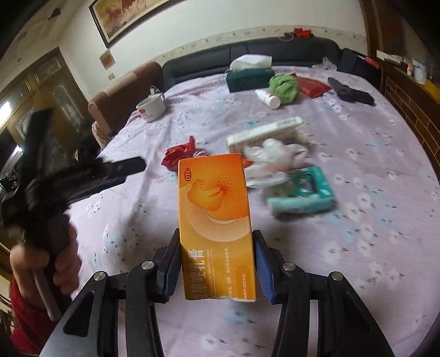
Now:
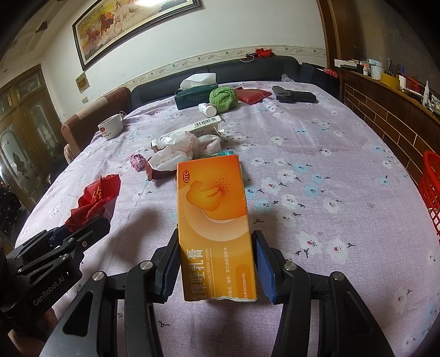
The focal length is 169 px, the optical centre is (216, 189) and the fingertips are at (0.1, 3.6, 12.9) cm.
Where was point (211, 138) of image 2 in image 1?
[299, 149]
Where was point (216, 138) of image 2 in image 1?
[305, 150]
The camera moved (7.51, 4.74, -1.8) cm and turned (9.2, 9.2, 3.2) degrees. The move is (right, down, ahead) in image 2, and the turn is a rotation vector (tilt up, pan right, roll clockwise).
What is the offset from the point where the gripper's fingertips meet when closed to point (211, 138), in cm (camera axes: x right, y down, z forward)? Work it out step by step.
Match in image 1: (299, 149)
Lens distortion: too large to triangulate
Depth by eye ≈ 22.1 cm
Right of the camera ≈ -0.8 cm
Down from the camera ≈ -6.9 cm
Offset = (right, down, depth) − fingertips = (-0.8, -6.9, 22.1) − (0.1, 3.6, 12.9) = (-0.9, -10.5, 9.2) cm
If I closed now, would that point be between the fingertips? no
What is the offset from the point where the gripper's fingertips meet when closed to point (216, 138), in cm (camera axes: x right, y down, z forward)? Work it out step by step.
Match in image 1: (305, 150)
Lens distortion: too large to triangulate
Depth by eye ≈ 22.3 cm
Right of the camera ≈ 0.0 cm
Down from the camera ≈ -7.0 cm
Offset = (right, down, depth) − fingertips = (0.0, -7.0, 22.3) − (0.1, 3.6, 12.9) = (-0.1, -10.6, 9.4) cm
If I closed now, would that point be between the fingertips? no
